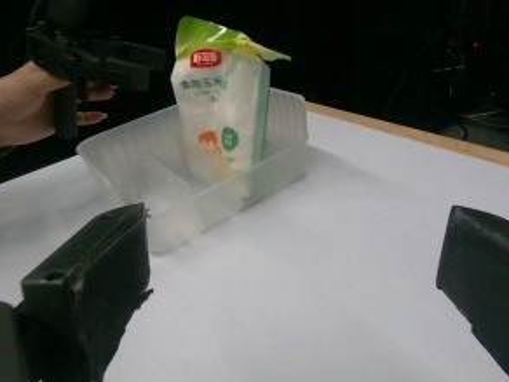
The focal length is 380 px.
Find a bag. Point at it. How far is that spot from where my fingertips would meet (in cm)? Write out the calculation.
Where the fingertips would meet: pixel (285, 231), depth ≈ 11.2 cm
Bag: pixel (223, 112), depth ≈ 39.9 cm
Ahead = object depth - fingertip depth = 39.9 - 11.2 = 28.7 cm
Right of the fingertips ≈ -4.2 cm
Down from the fingertips ≈ -10.8 cm
Straight-line distance = √(ahead² + right² + down²) = √(28.7² + (-4.2)² + (-10.8)²) = 31.0 cm
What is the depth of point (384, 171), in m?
0.445
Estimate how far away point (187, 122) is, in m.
0.438
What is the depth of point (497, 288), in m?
0.077
